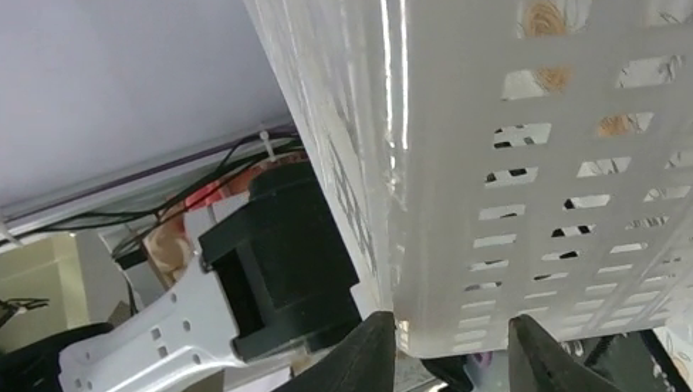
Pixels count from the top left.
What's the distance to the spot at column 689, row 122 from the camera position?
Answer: About 91 mm.
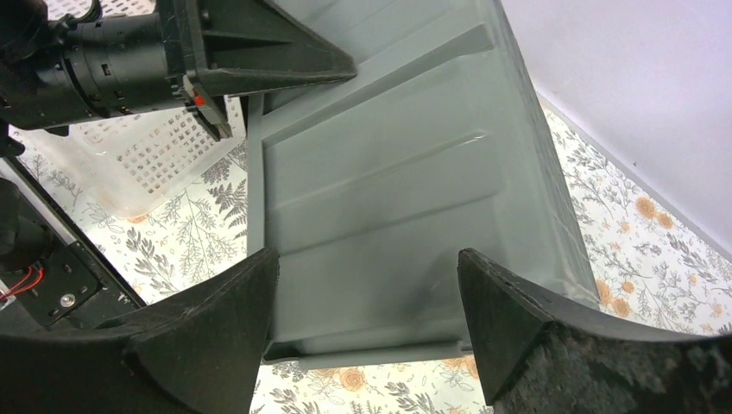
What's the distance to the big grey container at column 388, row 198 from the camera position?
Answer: About 192 mm.
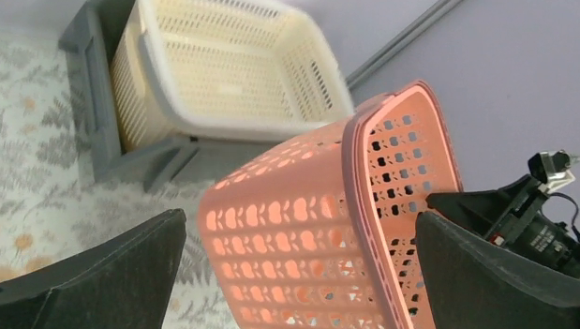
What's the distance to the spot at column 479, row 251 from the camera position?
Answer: About 98 mm.
